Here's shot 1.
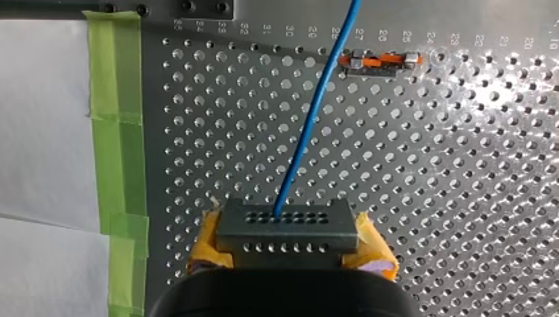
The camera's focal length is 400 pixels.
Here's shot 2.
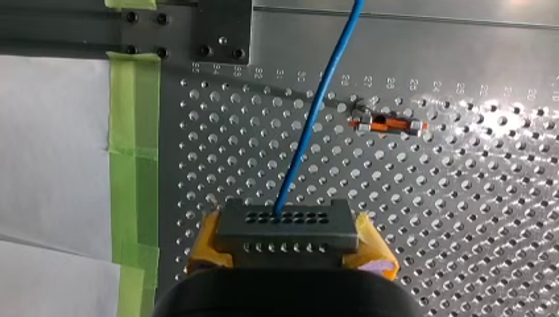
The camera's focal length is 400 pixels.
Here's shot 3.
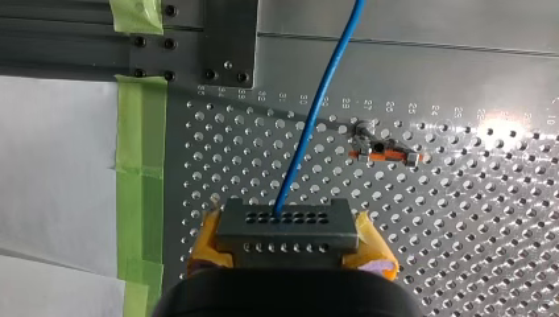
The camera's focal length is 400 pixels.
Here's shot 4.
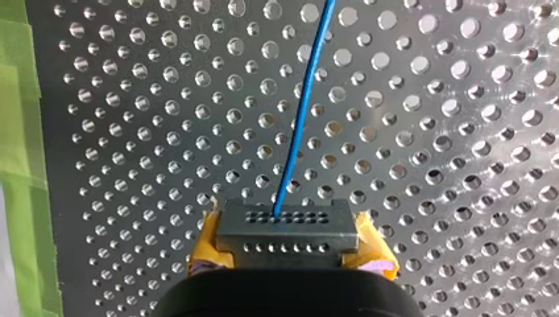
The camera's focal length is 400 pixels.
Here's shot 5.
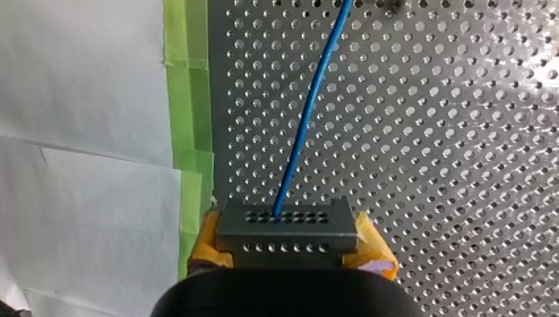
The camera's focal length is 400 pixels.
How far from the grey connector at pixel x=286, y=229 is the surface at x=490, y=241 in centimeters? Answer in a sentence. distance from the surface at x=490, y=241 to the grey connector at pixel x=286, y=229 is roughly 37.7 centimetres
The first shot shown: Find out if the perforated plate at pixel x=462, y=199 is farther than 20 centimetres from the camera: yes
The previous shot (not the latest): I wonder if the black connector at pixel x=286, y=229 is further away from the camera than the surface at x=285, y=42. no
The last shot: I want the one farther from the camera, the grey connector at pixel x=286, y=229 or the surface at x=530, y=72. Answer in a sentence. Depth comparison of the grey connector at pixel x=286, y=229 and the surface at x=530, y=72: the farther is the surface at x=530, y=72.
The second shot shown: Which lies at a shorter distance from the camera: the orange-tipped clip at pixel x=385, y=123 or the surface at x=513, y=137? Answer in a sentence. Of the two, the orange-tipped clip at pixel x=385, y=123 and the surface at x=513, y=137, the one nearest the camera is the orange-tipped clip at pixel x=385, y=123.
